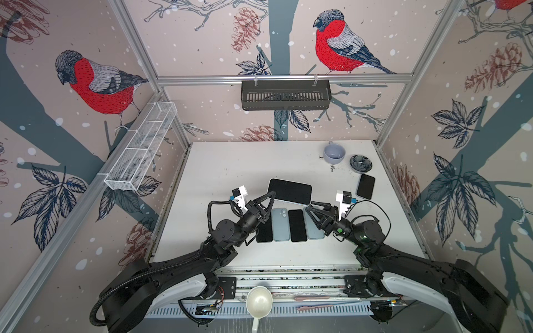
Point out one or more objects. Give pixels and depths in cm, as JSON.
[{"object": "black phone", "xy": [297, 228], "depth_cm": 89.1}, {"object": "white ladle", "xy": [259, 299], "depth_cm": 71.4}, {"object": "red pen on rail", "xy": [304, 308], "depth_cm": 67.9}, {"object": "black phone right side", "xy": [365, 189], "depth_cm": 101.7}, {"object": "lavender cup", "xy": [334, 153], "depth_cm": 114.6}, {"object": "dark grey small bowl", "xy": [360, 163], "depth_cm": 111.7}]
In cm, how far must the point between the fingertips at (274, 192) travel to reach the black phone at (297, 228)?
29.6
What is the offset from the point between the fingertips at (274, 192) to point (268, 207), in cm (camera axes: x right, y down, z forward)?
-2.0, 4.1, -3.7
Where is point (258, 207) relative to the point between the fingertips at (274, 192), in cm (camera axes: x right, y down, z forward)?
-5.0, 4.2, -4.1
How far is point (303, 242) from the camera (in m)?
0.853
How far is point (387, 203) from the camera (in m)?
0.985
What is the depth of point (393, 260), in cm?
55.7
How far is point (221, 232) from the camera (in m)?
0.563
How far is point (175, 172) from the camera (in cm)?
117.6
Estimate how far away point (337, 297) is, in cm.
72.3
